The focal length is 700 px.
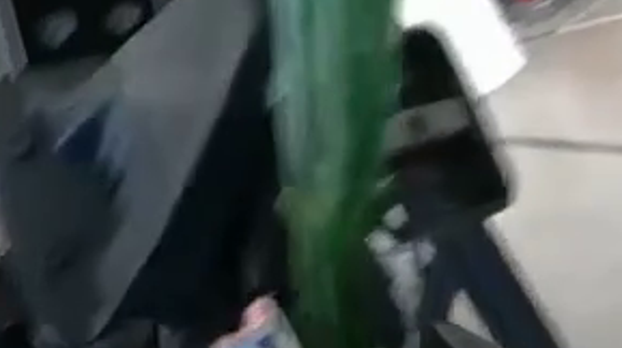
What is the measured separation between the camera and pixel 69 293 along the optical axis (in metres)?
0.12

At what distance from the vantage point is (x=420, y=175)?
182 millimetres

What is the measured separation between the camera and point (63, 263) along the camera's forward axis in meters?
0.12

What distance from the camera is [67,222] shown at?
0.12 metres

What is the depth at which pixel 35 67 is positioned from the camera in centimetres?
16.9

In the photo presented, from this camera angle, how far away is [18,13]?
0.547 feet

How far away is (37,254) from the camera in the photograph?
0.407ft
